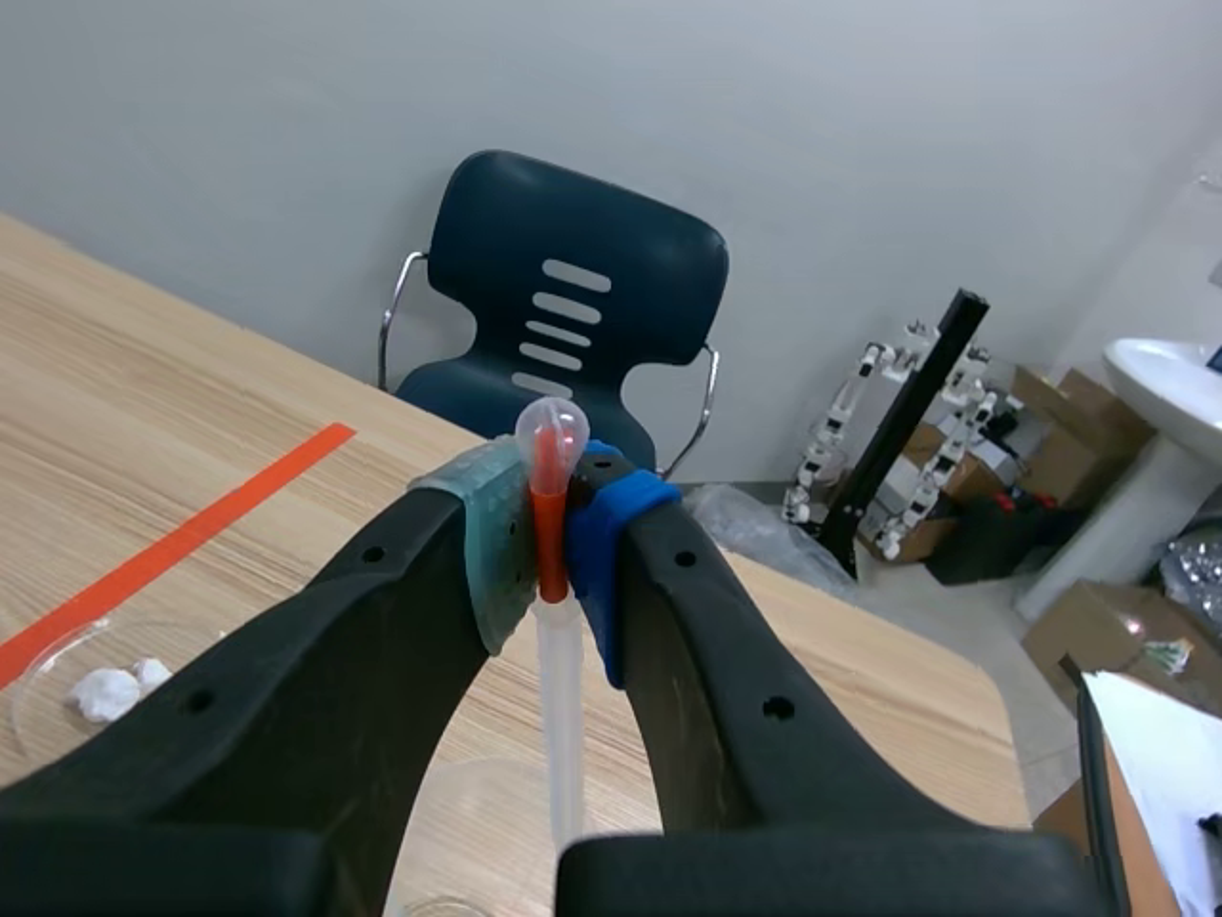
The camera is 35 cm above the table.
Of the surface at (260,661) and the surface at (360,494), the surface at (360,494) is lower.
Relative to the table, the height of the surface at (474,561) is 28 cm.
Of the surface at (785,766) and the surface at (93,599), the surface at (93,599) is lower.
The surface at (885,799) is 30 cm above the table.
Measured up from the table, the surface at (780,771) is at 30 cm.
